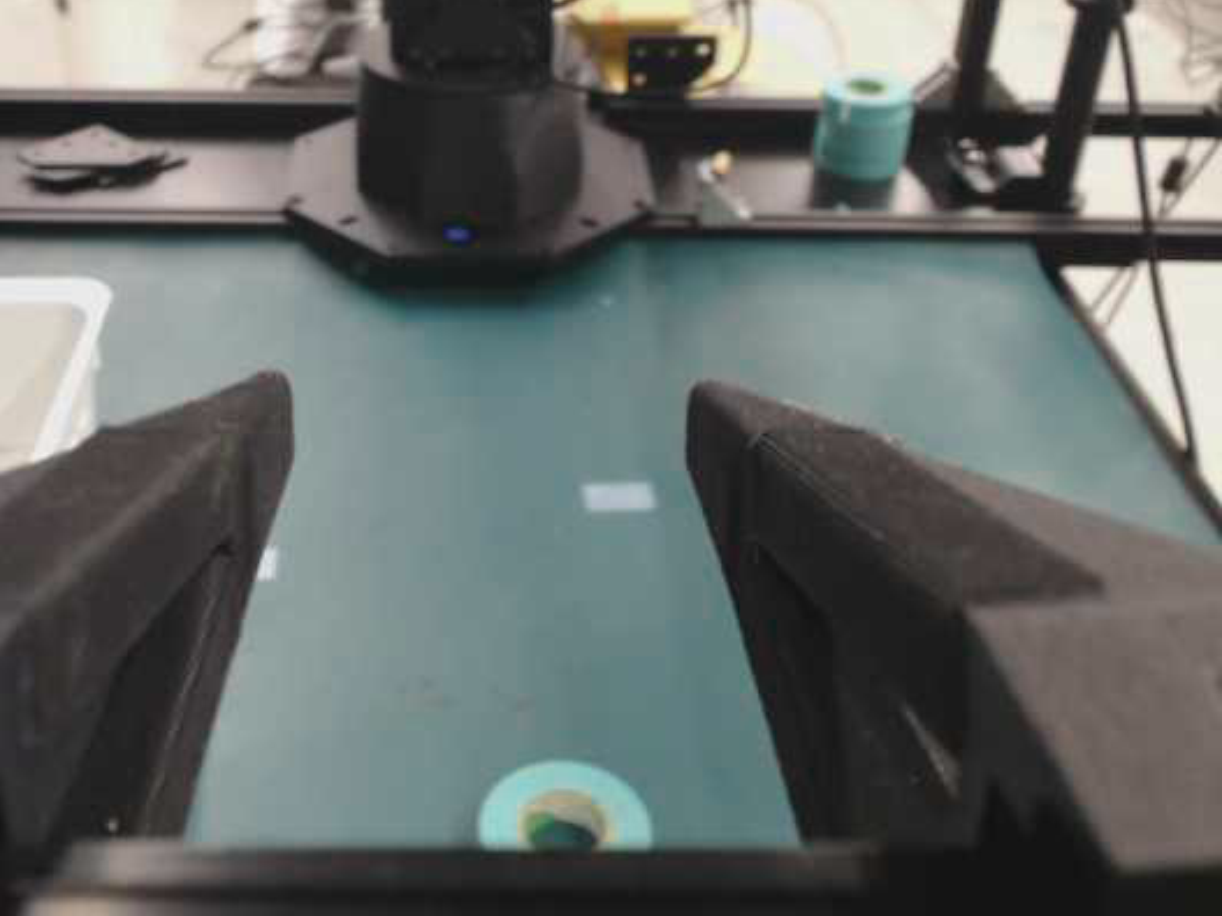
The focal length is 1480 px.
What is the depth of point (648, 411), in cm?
69.4
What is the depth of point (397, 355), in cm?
73.1
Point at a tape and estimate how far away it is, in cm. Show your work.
Location: (555, 805)
Edge pixels: (483, 805), (643, 805)
Span in pixels = 643 - 483 = 160 px
Actual span ≈ 5.2 cm
Depth = focal length · actual span / span in pixels = 1480 · 5.2 / 160 = 48.1 cm
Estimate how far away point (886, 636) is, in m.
0.103
